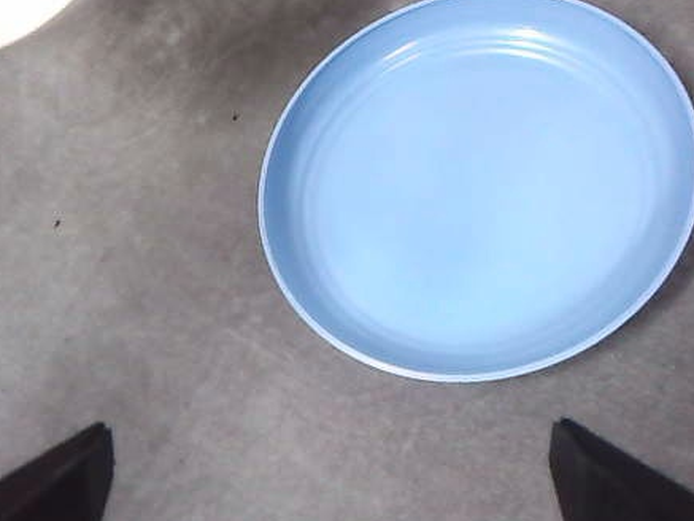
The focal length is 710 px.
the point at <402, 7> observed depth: 40.6 cm
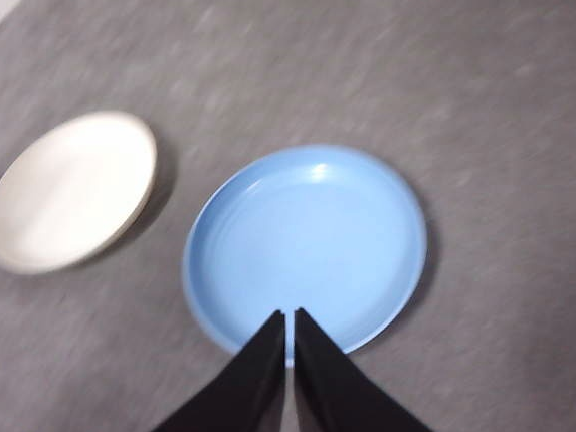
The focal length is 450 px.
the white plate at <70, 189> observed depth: 50.5 cm
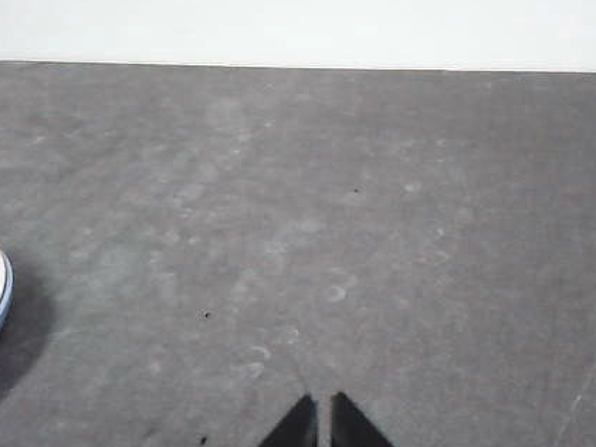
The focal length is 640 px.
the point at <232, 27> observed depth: 71.8 cm
